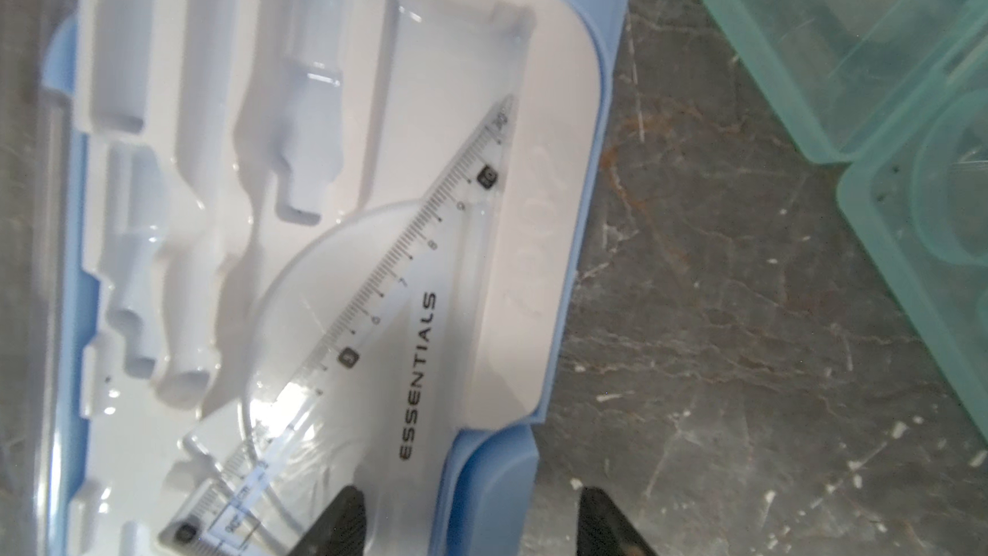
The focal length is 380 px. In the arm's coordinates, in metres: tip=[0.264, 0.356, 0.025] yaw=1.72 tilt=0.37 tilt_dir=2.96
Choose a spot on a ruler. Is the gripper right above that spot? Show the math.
Ruler: pixel (215, 533)
Where the gripper would land: (481, 504)
Error right in the picture: about -0.061 m
Error up in the picture: about -0.002 m
Picture right, in the arm's axes = (cos(yaw), sin(yaw)) = (cos(1.72), sin(1.72)) = (-0.149, 0.989)
Picture up, in the arm's axes = (-sin(yaw), cos(yaw)) = (-0.989, -0.149)
Move = error right * picture right + error up * picture up = -0.061 * (-0.149, 0.989) + (-0.002) * (-0.989, -0.149) = (0.011, -0.060) m
Target = tip + move = (0.264, 0.356) + (0.011, -0.060) = (0.275, 0.296) m
Distance to move = sqrt(0.011^2 + (-0.060)^2) = 0.061 m
Lined up (within 0.02 m)? 0.061 >= 0.02, so no
